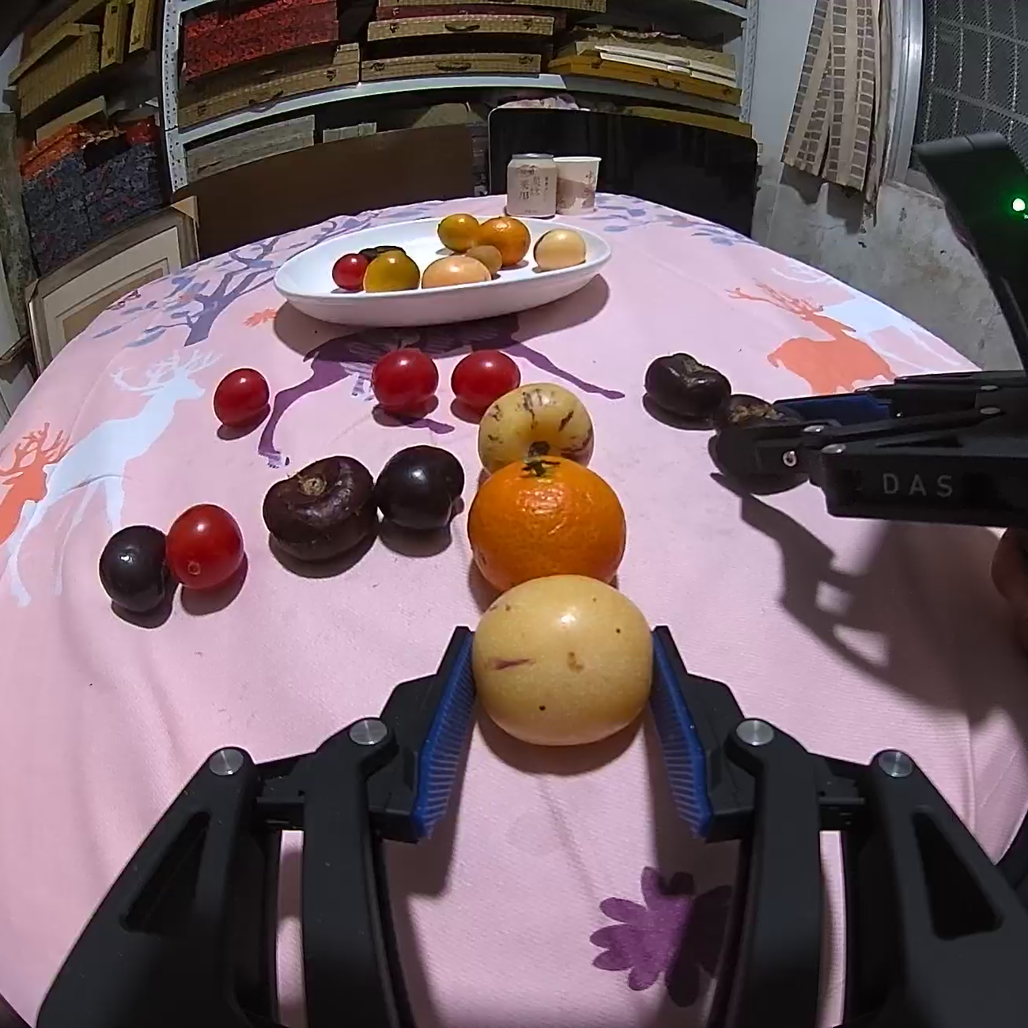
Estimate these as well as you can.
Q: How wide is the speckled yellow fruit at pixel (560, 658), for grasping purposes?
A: Maybe 4.0 cm.
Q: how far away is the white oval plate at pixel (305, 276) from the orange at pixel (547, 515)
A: Close to 33.0 cm.
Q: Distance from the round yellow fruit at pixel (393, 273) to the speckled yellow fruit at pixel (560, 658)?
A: Just about 27.5 cm.
